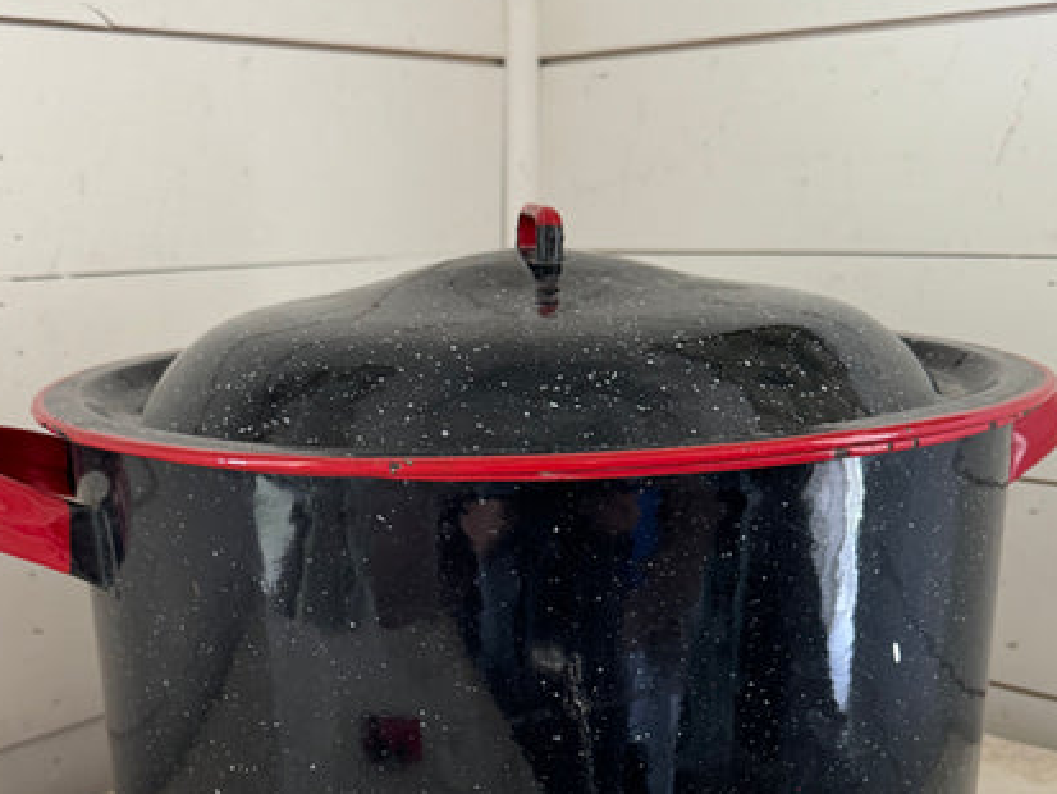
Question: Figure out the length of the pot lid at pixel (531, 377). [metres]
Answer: 0.322 metres

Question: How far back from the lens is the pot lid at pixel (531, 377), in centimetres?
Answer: 62.1 centimetres

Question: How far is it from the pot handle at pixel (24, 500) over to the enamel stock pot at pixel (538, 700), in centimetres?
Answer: 19.0 centimetres

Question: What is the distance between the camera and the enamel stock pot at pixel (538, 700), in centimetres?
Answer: 60.9 centimetres

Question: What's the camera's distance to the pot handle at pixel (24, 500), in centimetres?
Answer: 66.9 centimetres

